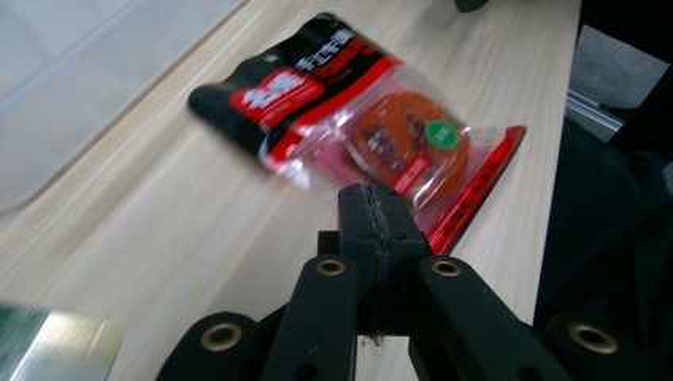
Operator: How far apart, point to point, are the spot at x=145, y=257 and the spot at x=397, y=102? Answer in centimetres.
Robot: About 13.8 centimetres, straight-line.
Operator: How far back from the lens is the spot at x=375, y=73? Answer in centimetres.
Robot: Its depth is about 19.3 centimetres.
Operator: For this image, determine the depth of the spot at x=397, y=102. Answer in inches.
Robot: Maybe 7.0 inches.
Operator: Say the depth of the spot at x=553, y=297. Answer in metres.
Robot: The depth is 0.228 metres.
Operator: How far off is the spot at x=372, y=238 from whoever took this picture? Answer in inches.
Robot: I'd say 3.1 inches.
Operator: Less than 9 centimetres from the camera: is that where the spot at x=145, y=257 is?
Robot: No
